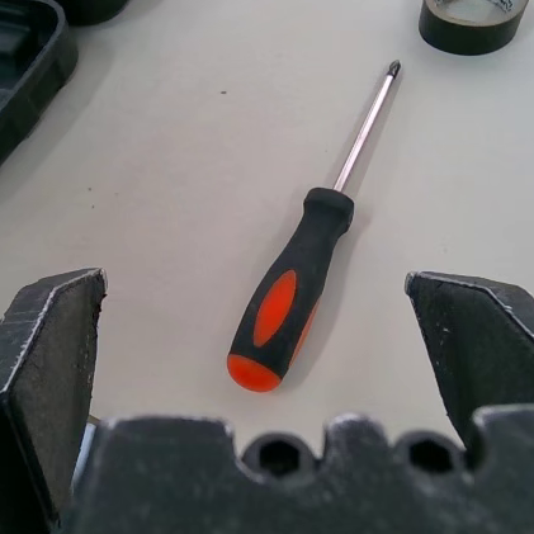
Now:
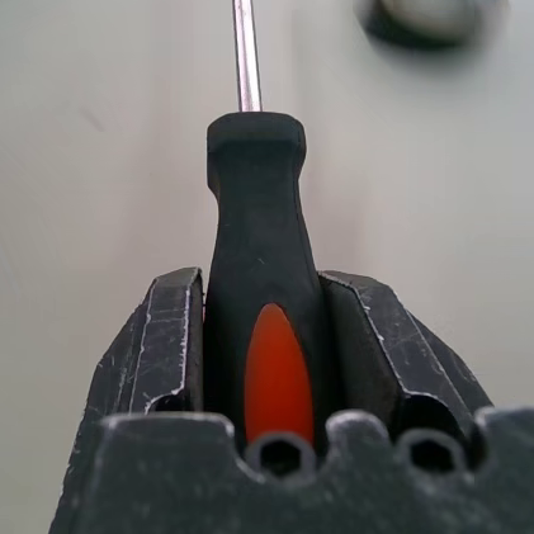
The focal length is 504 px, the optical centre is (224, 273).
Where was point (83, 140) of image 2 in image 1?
[222, 109]
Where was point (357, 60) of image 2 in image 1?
[410, 62]
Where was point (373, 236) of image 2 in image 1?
[388, 175]
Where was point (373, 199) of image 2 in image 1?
[394, 154]
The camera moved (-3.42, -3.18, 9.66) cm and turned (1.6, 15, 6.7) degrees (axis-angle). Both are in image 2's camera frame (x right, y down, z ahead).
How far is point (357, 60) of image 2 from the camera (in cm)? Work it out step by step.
Match in image 1: (410, 62)
Lens distortion: small
With the camera's turn undone = (410, 62) rotated by (-1.6, -15, -6.7) degrees = (246, 77)
Parallax in x = 246 − 357 = -111 px
Pixels from centre = 246 − 224 = 22 px
Depth = (focal length × move right − pixels from centre × move ahead) ÷ parallax = (504 × (-3.42) − 22 × 9.66) ÷ (-111) = (-1723.68 − 212.52) ÷ (-111) = -1936.2 ÷ (-111) = 17.4 cm
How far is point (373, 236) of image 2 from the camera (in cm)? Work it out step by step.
Match in image 1: (388, 175)
Lens distortion: small
With the camera's turn undone = (388, 175) rotated by (-1.6, -15, -6.7) degrees = (240, 184)
Parallax in x = 240 − 373 = -133 px
Pixels from centre = 240 − 224 = 16 px
Depth = (focal length × move right − pixels from centre × move ahead) ÷ parallax = (504 × (-3.42) − 16 × 9.66) ÷ (-133) = (-1723.68 − 154.56) ÷ (-133) = -1878.24 ÷ (-133) = 14.1 cm
